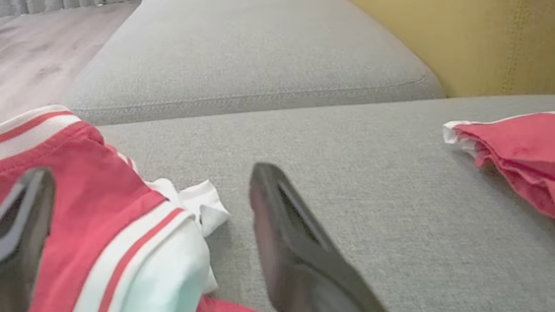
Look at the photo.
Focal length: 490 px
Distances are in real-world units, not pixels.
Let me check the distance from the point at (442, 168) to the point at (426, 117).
approximately 10.8 cm
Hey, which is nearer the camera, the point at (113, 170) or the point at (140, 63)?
the point at (113, 170)
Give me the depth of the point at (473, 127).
approximately 37.3 cm
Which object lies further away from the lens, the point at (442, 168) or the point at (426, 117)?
the point at (426, 117)
